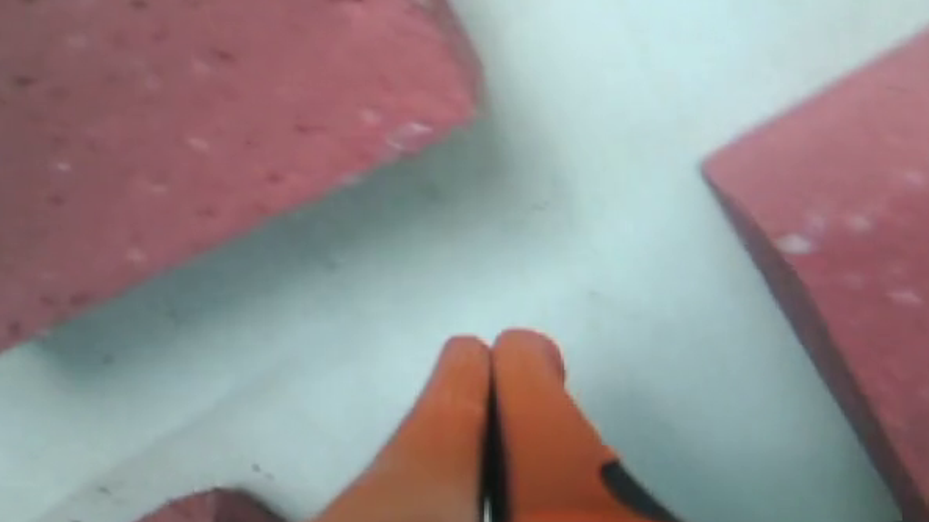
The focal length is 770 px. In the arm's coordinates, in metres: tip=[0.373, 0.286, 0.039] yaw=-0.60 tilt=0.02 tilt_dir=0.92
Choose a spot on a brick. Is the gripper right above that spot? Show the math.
Brick: at (231, 35)
Where the gripper would land: (495, 259)
Offset right in the picture ≈ -0.035 m
Offset up in the picture ≈ 0.055 m
Picture right, in the arm's axes = (cos(yaw), sin(yaw)) = (cos(-0.60), sin(-0.60)) = (0.825, -0.565)
Picture up, in the arm's axes = (-sin(yaw), cos(yaw)) = (0.565, 0.825)
Move = offset right * picture right + offset up * picture up = -0.035 * (0.825, -0.565) + 0.055 * (0.565, 0.825) = (0.002, 0.065) m
Target = tip + move = (0.373, 0.286) + (0.002, 0.065) = (0.375, 0.351) m
Distance to move = sqrt(0.002^2 + 0.065^2) = 0.065 m
Lined up (within 0.02 m)? 0.065 >= 0.02, so no
